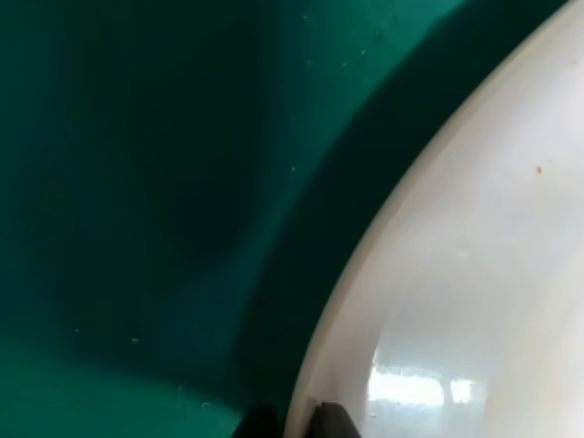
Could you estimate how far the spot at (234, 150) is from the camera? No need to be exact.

Roughly 87 millimeters from the viewpoint.

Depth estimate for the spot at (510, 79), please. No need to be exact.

Approximately 86 millimeters.

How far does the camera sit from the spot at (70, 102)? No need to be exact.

Depth: 83 millimeters.

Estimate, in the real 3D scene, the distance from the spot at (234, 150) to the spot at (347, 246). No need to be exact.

About 23 millimeters, straight-line.

